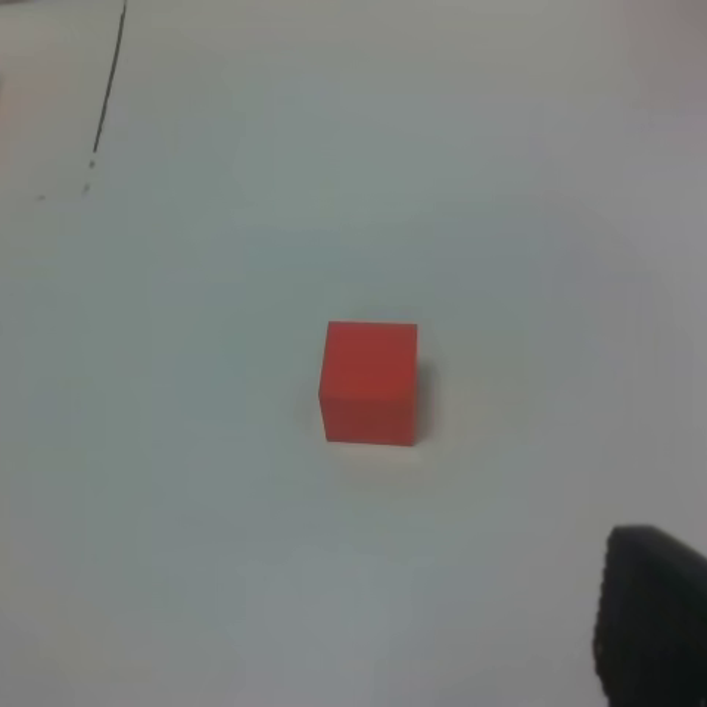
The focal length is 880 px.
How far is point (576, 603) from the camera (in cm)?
33.5
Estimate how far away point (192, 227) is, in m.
0.503
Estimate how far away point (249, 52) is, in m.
0.598
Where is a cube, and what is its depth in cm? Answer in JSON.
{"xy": [368, 380], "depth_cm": 37.2}
